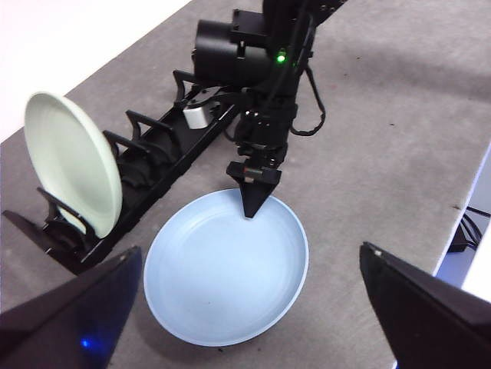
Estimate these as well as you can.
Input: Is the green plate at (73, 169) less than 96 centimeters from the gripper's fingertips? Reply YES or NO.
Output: YES
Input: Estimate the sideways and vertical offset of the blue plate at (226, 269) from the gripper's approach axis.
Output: left: 3.0 centimeters / down: 17.4 centimeters
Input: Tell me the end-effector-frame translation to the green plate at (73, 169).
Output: left: 24.8 centimeters / down: 7.8 centimeters / forward: 34.9 centimeters
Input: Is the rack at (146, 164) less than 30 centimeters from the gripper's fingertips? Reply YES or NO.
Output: NO
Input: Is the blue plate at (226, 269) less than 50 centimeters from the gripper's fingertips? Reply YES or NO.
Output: YES
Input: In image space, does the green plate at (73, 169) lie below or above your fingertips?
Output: above
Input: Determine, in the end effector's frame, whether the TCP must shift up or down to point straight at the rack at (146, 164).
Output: down
